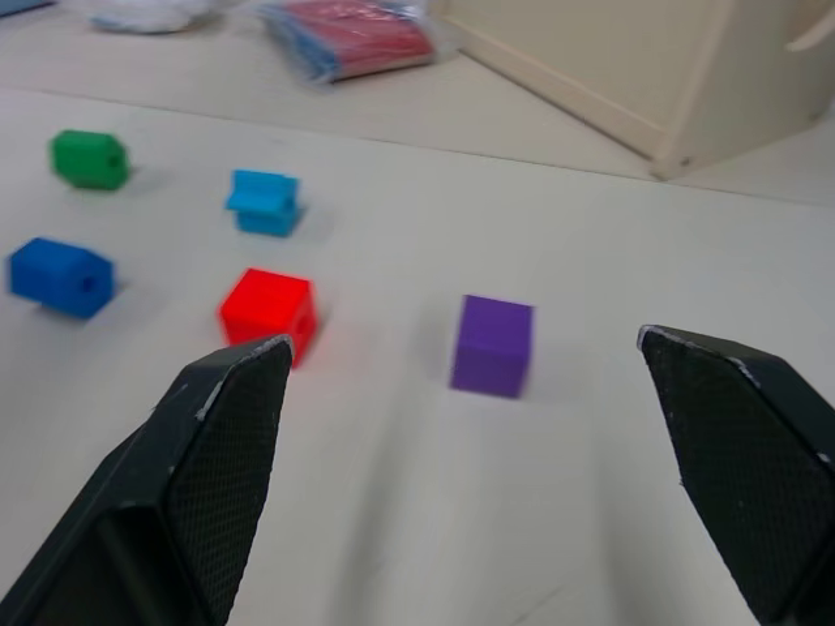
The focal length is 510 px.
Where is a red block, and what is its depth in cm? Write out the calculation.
Position in the image: (268, 303)
Edges: (227, 297), (315, 328)
Size in the image = √((315 - 227)² + (328 - 297)²) = 93 px
True size ≈ 3.7 cm
Distance = focal length · true size / size in the image = 510 · 3.7 / 93 = 20.3 cm
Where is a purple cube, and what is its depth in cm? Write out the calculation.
Position in the image: (497, 329)
Edges: (486, 393), (501, 302)
Size in the image = √((501 - 486)² + (393 - 302)²) = 92 px
True size ≈ 3.6 cm
Distance = focal length · true size / size in the image = 510 · 3.6 / 92 = 20.0 cm
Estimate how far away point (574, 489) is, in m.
0.173
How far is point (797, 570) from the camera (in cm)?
6.2
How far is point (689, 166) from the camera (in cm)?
34.5
